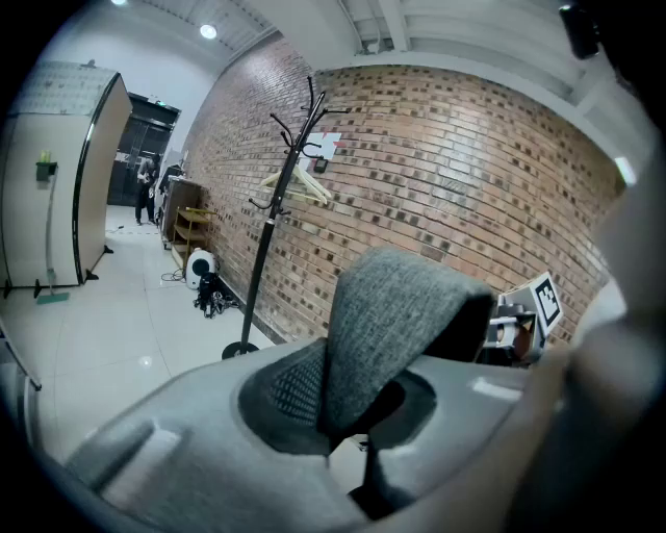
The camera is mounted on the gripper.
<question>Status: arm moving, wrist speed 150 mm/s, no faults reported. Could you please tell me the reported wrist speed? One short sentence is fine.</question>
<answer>The reported wrist speed is 150 mm/s.</answer>
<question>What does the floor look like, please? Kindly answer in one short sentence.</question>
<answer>The floor is pale, smooth and shiny.</answer>
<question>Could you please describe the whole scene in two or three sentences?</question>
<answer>This is a wide-angle indoor view with dark, rounded edges, showing a room with a long brick wall and a shiny pale floor. A black stand with hooks and hangers is near the wall, and a grey fabric-covered object is in the foreground. Further back there are a light-coloured partition, a small wooden cart and a person near a dark doorway.</answer>
<question>Looking at this photo, is point column 207, row 149 or the coat rack seen at column 265, row 235 farther from where the picture was taken?</question>
<answer>Point column 207, row 149</answer>
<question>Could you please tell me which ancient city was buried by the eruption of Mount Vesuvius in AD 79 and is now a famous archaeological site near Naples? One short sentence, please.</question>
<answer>That city was Pompeii.</answer>
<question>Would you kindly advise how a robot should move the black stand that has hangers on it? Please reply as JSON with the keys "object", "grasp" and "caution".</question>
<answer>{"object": "black stand with hangers", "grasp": "hold the upright pole firmly below the hooks", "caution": "keep it upright and move slowly so that it does not tip and the hangers do not fall"}</answer>
<question>What distance is there between the coat rack seen at column 265, row 235 and point column 429, row 227?</question>
<answer>2.7 ft</answer>
